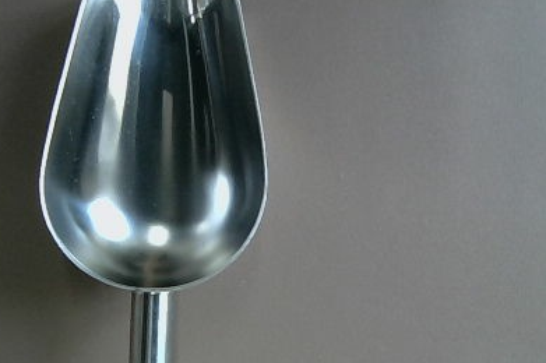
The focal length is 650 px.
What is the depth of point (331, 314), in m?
0.326
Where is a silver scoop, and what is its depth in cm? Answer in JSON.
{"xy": [154, 194], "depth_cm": 28.9}
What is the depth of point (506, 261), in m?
0.328
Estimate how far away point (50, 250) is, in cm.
31.7
